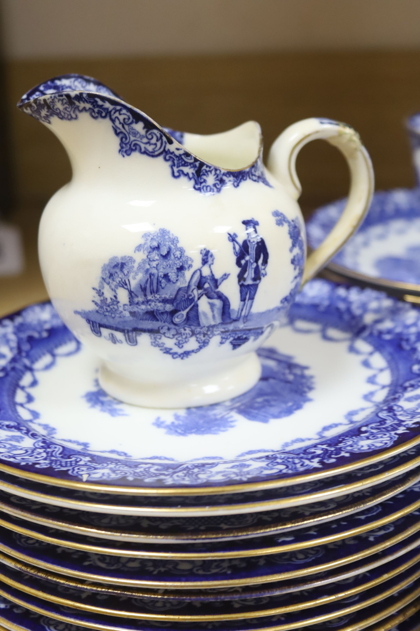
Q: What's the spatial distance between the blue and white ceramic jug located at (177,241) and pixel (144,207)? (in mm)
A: I get 22 mm.
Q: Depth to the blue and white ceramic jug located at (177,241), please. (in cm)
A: About 43.7 cm.
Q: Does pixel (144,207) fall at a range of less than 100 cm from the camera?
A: Yes.
